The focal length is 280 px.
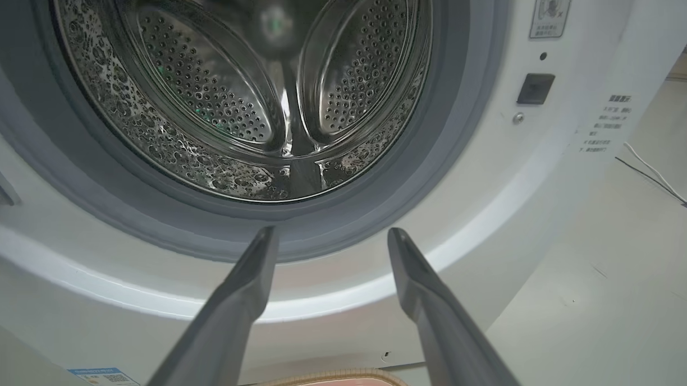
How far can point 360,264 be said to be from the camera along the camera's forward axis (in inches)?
10.09

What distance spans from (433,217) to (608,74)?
0.14 meters

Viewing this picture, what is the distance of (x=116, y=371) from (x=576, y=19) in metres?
0.54

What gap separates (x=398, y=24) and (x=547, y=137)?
357 mm

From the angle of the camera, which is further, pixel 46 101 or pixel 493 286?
pixel 493 286

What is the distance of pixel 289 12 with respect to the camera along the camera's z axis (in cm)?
42.9

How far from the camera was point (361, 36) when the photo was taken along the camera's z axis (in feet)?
1.55

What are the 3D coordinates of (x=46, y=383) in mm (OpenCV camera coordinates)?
(-393, 251, 317)

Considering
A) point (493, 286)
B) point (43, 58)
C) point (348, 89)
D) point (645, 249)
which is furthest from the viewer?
point (645, 249)

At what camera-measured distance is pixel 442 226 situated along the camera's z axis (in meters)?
0.24

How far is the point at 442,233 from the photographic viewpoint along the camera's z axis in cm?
24.1

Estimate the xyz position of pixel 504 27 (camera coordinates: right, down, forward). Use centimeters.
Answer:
(9.2, -9.5, 16.0)

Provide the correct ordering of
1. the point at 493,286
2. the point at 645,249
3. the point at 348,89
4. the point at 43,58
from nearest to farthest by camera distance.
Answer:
the point at 43,58 → the point at 493,286 → the point at 348,89 → the point at 645,249

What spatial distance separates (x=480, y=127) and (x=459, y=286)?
168 millimetres

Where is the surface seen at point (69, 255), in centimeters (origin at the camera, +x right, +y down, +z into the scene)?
(-22.5, 5.1, 21.2)

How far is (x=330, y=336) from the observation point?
312 millimetres

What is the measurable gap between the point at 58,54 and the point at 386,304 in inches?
13.30

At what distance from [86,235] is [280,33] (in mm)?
387

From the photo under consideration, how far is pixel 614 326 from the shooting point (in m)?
0.55

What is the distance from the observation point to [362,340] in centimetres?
33.3

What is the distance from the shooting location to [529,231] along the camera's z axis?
23.1cm

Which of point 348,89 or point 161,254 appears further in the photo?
point 348,89

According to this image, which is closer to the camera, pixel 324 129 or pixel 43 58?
pixel 43 58
